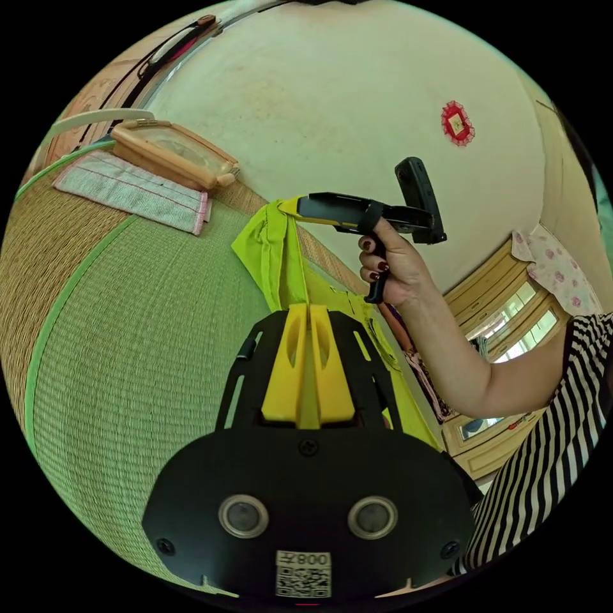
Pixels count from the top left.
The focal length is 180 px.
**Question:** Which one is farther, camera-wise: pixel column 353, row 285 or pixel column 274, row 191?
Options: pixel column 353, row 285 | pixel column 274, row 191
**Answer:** pixel column 353, row 285

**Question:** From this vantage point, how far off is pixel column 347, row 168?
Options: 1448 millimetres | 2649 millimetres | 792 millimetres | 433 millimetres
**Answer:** 792 millimetres

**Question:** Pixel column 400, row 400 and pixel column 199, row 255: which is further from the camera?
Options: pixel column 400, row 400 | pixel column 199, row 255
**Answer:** pixel column 400, row 400

